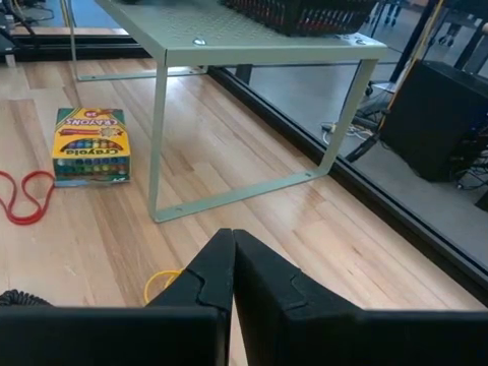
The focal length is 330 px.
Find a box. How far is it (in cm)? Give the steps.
Pixel: (92, 159)
Edges: (53, 147), (129, 147)
Size in pixels = 129 − 53 = 76 px
True size ≈ 7.2 cm
Depth = focal length × true size ÷ size in pixels = 330 × 7.2 ÷ 76 = 31.3 cm
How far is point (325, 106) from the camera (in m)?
2.729
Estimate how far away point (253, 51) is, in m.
0.239
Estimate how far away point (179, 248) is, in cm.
28.0
